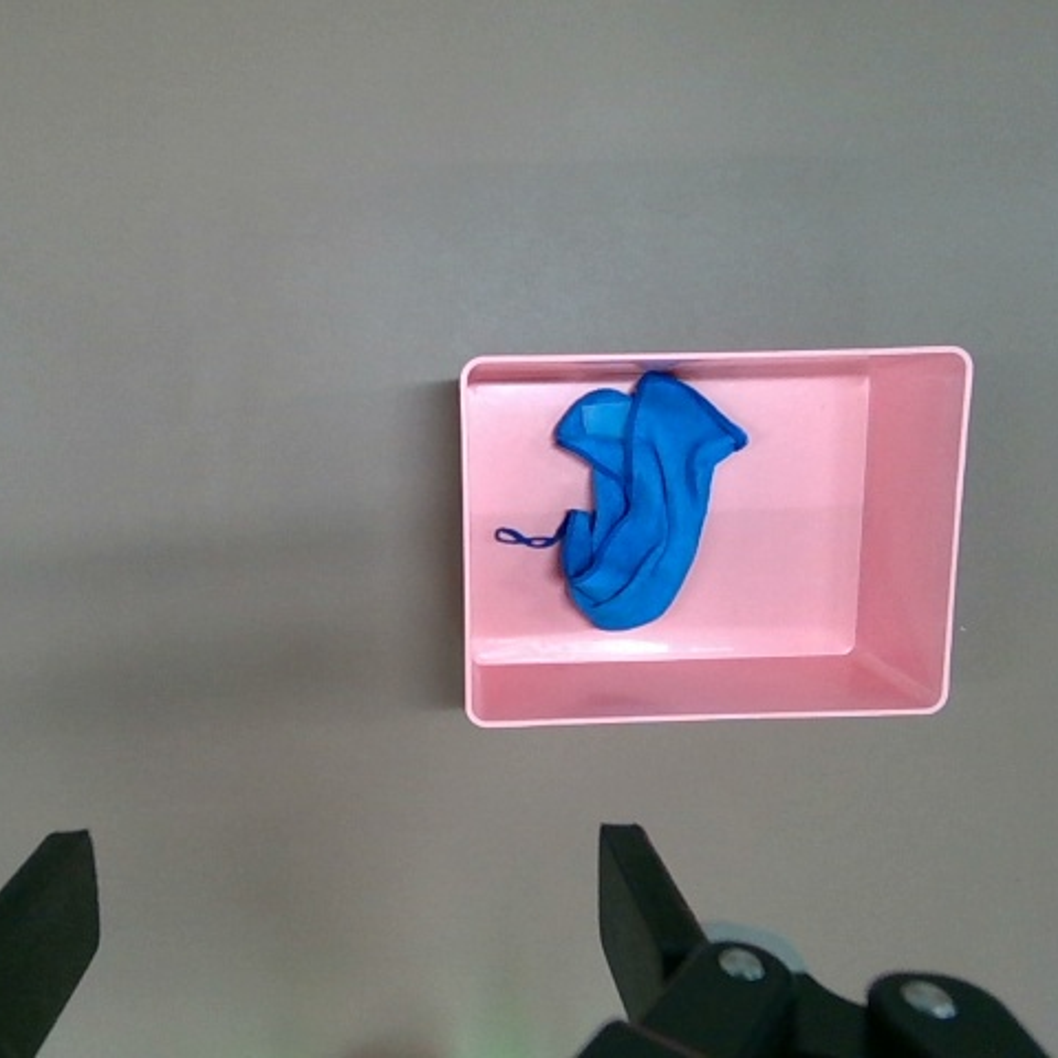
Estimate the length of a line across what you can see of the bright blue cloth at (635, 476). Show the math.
Actual size ≈ 17.2 cm
Edge pixels: (570, 593), (687, 386)
Size in the image = sqrt((687 - 570)^2 + (593 - 386)^2) = 238 px
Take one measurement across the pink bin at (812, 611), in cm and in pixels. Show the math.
Actual size ≈ 32.8 cm
Edge pixels: (465, 542), (957, 532)
Size in the image = sqrt((957 - 465)^2 + (542 - 532)^2) = 492 px
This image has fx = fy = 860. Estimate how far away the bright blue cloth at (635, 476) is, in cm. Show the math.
Depth = focal length * actual size / size in the image = 860 * 17.2 / 238 = 62.2 cm
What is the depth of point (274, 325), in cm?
61.8
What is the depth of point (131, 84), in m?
0.591
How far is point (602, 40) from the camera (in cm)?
58.5
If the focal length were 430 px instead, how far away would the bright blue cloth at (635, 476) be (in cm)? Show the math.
Depth = focal length * actual size / size in the image = 430 * 17.2 / 238 = 31.1 cm
